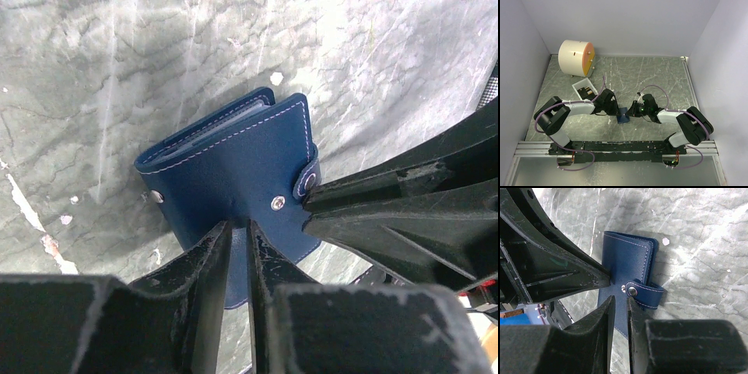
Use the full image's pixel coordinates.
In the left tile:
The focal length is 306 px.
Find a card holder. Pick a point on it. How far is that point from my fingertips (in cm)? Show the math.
Where the fingertips would meet: at (250, 227), depth ~ 14.9 cm
Card holder: at (233, 167), depth ~ 13.3 cm
Forward = object depth - fingertip depth = 13.3 - 14.9 = -1.6 cm
Right of the fingertips ~ -0.8 cm
Down from the fingertips ~ -2.8 cm
Straight-line distance = sqrt(forward**2 + right**2 + down**2) = sqrt((-1.6)**2 + (-0.8)**2 + (-2.8)**2) = 3.3 cm
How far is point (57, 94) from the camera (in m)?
0.099
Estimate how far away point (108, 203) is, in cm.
12.5
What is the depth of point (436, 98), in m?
0.256
